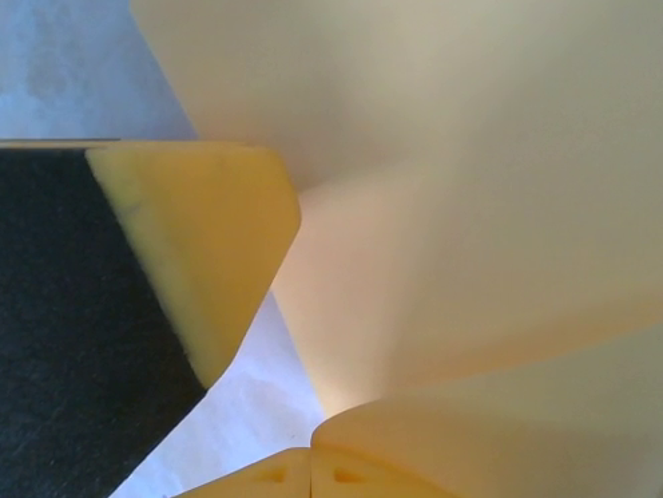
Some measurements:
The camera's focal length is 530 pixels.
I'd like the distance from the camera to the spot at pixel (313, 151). Estimated at 4.1 in.
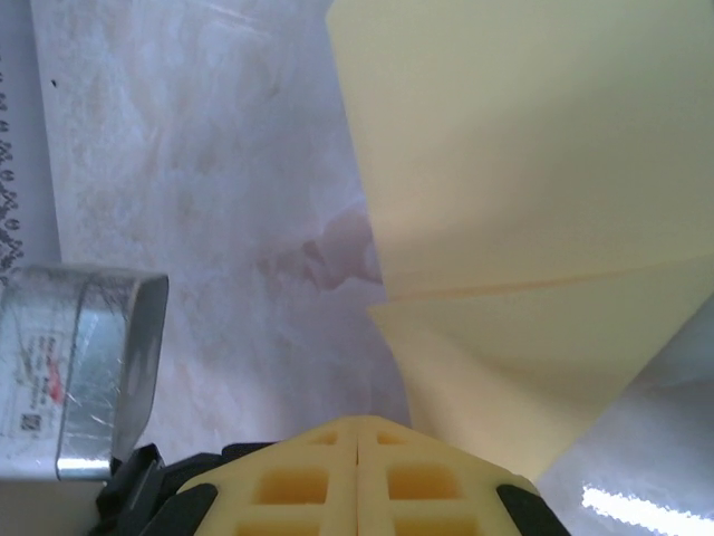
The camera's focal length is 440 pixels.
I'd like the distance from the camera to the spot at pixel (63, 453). Estimated at 3.1 in.
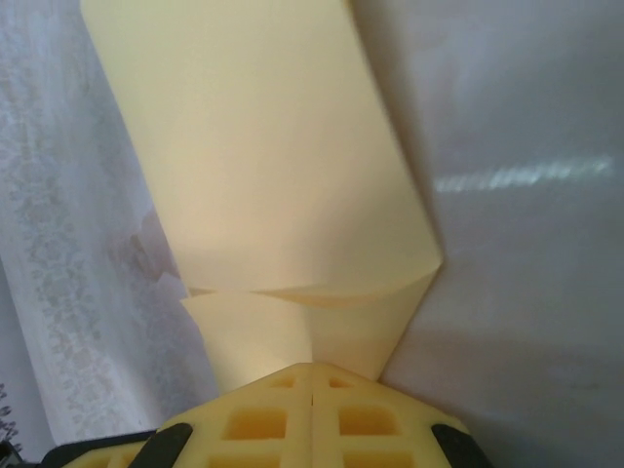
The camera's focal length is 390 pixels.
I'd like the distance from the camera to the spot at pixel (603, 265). Estimated at 2.0 in.
